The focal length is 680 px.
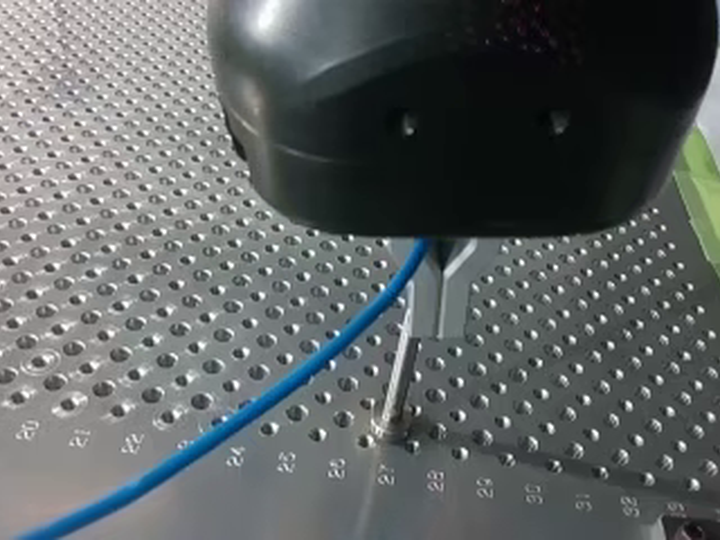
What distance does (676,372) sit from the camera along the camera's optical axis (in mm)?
339

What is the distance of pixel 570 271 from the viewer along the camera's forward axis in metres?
0.391

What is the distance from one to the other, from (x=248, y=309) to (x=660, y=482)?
201 millimetres

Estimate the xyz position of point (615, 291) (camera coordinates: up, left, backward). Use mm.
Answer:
(-12, -144, -381)

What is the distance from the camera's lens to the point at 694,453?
29.7 cm

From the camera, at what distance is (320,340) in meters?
0.324

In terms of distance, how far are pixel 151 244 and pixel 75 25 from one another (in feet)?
0.985

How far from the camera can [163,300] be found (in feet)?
1.091

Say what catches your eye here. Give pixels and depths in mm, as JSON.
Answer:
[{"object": "thin metal post", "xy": [397, 390], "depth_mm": 271}]

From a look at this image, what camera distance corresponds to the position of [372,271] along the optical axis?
37.0 cm

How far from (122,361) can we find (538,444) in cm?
18.5

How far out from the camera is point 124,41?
56.0 centimetres

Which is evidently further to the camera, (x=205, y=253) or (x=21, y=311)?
(x=205, y=253)

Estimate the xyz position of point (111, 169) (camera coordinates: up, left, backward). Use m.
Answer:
(0.059, 0.147, -0.415)

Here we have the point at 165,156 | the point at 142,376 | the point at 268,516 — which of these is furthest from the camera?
the point at 165,156

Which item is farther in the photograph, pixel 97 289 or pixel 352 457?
pixel 97 289

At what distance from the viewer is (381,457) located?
0.276 meters

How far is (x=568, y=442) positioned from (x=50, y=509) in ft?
0.675
